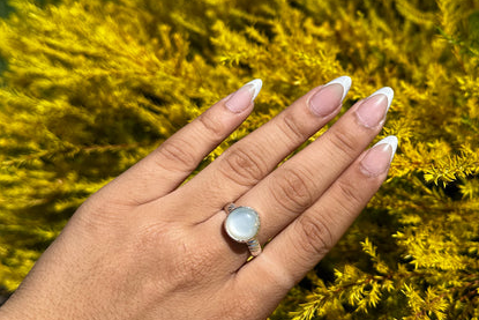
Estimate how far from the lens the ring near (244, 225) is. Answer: Approximately 27.1 cm.
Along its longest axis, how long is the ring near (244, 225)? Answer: It's about 2.2 cm long.
